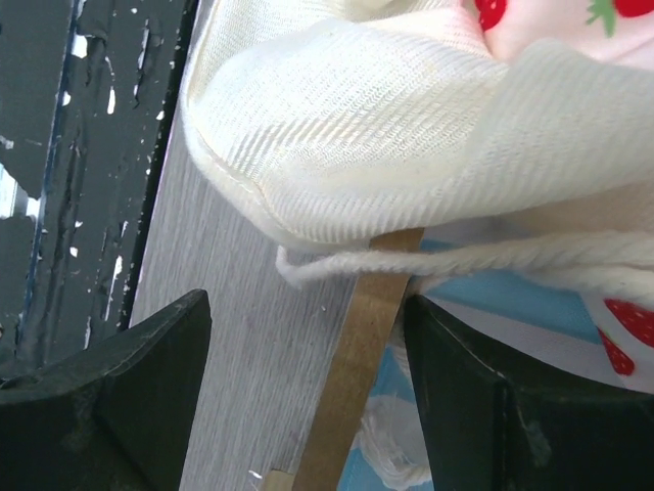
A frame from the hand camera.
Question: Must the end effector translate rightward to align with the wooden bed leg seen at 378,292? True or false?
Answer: True

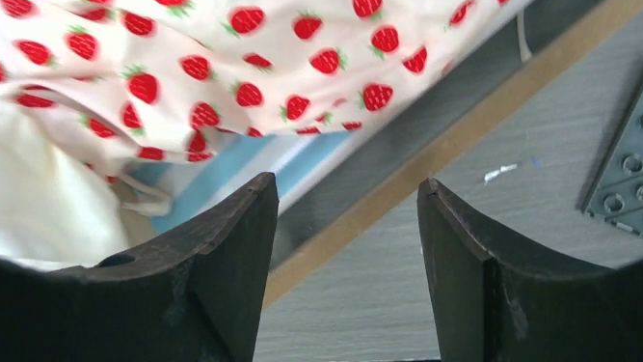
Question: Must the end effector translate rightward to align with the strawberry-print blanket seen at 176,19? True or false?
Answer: False

